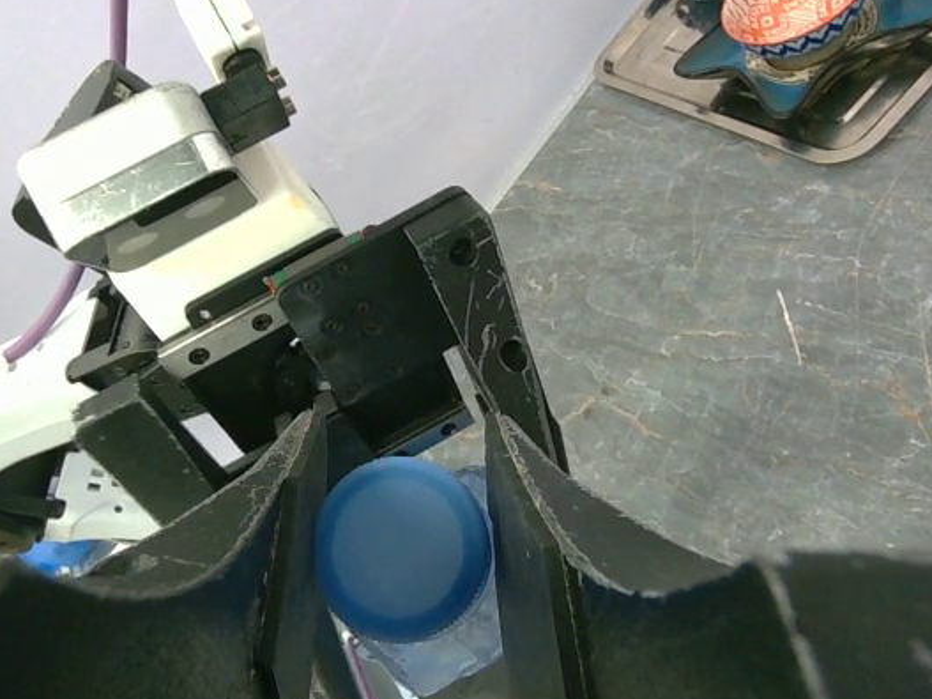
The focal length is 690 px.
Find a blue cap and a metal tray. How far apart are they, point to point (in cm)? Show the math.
Blue cap: at (405, 554), depth ~ 12.0 cm
Metal tray: at (844, 124), depth ~ 57.1 cm
Gap in the image plane ~ 41.4 cm
Depth gap = 57.1 - 12.0 = 45.1 cm
Distance = sqrt(gap in the image plane**2 + depth gap**2) = sqrt(41.4**2 + 45.1**2) = 61.2 cm
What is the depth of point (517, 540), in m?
0.101
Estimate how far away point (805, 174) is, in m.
0.578
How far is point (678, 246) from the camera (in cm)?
62.9
